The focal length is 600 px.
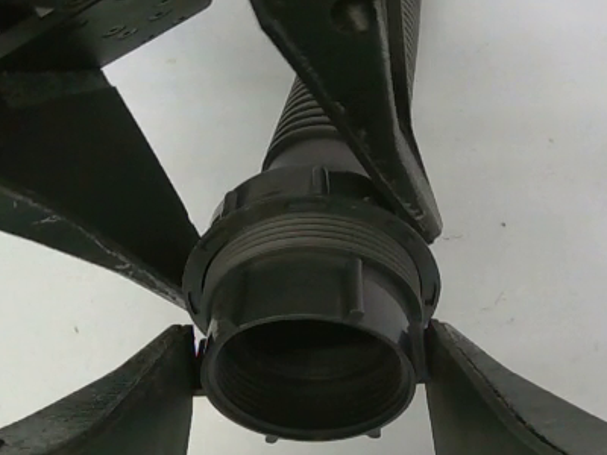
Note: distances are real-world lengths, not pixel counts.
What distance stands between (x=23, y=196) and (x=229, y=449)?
18.6cm

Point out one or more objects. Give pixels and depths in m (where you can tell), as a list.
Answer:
- ring nut (310, 298)
- tube (317, 135): 0.181 m

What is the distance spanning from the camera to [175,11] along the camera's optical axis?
15.2cm

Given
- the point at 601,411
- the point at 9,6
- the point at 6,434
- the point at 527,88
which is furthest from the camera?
the point at 527,88

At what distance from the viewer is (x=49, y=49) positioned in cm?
13.9

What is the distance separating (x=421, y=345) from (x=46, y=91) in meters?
0.114

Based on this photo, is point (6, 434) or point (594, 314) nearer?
point (6, 434)

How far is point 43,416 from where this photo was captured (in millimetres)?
87

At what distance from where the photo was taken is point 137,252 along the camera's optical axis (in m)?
0.158

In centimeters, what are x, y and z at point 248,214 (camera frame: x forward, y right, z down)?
(15.7, -1.5, -0.4)

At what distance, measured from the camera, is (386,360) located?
0.521 feet

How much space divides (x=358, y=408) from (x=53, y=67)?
0.396ft

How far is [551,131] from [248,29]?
178 millimetres

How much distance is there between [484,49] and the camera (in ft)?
1.112

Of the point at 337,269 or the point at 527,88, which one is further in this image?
the point at 527,88

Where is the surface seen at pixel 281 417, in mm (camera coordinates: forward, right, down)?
(166, -7, 54)

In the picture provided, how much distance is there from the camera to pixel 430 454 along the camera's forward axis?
0.278m

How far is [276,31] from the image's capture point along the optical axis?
10.0 centimetres
